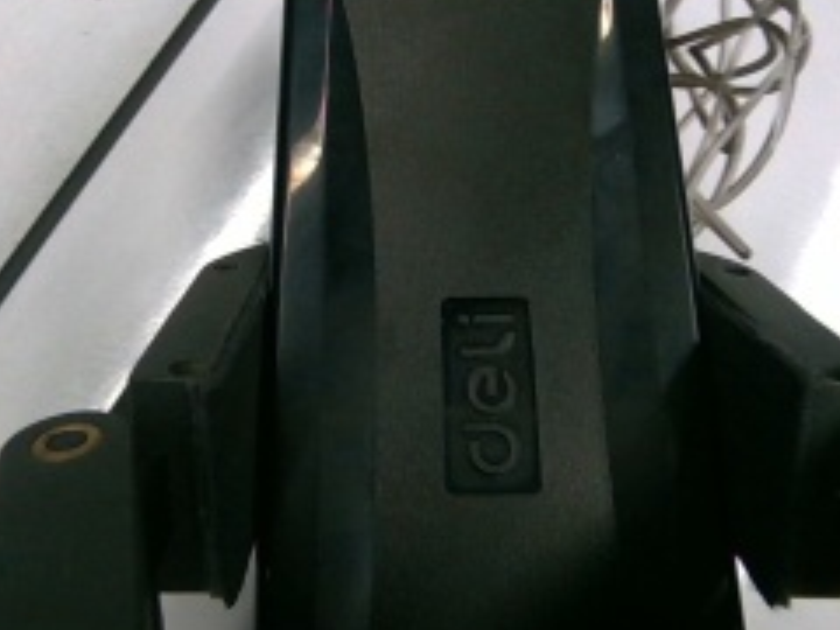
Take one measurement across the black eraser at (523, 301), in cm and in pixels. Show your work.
Real size ≈ 4.4 cm
Endpoints: (278, 301), (691, 301)
Size in the image = 691 - 278 = 413 px
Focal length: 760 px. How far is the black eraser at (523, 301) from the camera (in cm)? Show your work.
Depth = focal length * real size / size in the image = 760 * 4.4 / 413 = 8.1 cm
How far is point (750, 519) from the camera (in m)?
0.072
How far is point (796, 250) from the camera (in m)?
0.120
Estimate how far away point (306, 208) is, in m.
0.084
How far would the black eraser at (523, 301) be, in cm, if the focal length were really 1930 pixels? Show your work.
Depth = focal length * real size / size in the image = 1930 * 4.4 / 413 = 20.6 cm
